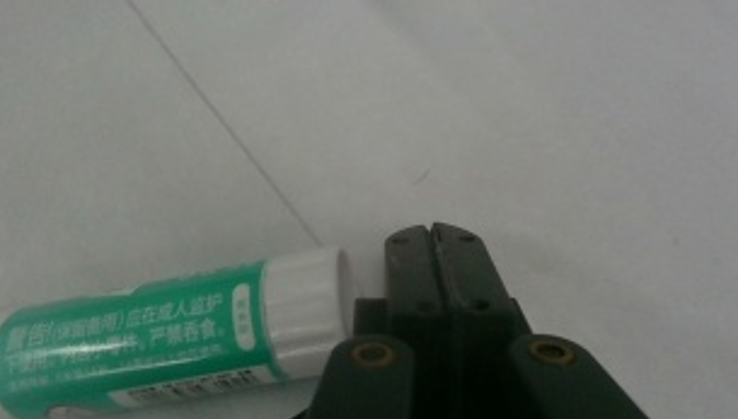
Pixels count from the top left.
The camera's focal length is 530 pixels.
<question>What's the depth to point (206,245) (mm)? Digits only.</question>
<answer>130</answer>
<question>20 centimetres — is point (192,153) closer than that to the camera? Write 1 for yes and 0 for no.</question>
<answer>1</answer>
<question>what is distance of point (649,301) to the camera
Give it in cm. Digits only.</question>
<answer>10.8</answer>
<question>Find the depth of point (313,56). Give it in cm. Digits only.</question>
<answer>14.0</answer>
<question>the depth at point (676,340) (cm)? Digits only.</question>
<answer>10.5</answer>
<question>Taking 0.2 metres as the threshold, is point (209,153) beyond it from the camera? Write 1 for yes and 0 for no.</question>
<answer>0</answer>
